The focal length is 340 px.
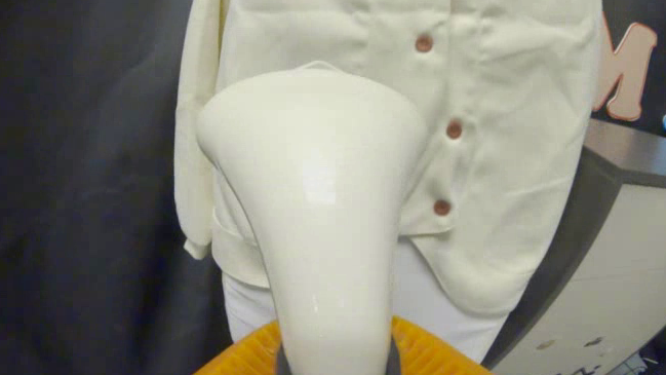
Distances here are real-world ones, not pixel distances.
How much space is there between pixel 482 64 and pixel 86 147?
474mm

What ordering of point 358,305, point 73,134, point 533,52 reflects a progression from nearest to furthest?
1. point 358,305
2. point 533,52
3. point 73,134

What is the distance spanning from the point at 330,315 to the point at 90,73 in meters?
0.447

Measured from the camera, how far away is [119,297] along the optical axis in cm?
43.8

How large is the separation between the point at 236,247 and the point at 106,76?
311 millimetres

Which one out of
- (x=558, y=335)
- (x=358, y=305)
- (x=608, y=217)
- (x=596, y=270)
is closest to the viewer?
(x=358, y=305)

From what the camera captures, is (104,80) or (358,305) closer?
(358,305)

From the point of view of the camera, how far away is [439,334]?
33.9 centimetres

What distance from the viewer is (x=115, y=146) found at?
0.385 m

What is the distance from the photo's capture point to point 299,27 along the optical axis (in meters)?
0.257

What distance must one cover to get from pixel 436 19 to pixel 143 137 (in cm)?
39.7

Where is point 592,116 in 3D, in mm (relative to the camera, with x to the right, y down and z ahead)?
(630, -195, 621)

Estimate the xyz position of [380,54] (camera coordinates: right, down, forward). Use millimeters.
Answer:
(39, -128, 260)

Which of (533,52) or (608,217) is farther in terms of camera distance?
(608,217)

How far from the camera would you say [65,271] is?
362 mm

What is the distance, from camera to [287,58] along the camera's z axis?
269 mm

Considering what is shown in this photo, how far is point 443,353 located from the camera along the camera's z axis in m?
0.100

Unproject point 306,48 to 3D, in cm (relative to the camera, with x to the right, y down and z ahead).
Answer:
(-2.4, -13.6, 26.5)

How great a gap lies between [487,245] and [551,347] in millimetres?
311

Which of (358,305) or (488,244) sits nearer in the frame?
(358,305)

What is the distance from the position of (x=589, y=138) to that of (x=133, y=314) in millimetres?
753

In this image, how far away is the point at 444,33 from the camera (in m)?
0.242

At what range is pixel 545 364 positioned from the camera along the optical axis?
421mm
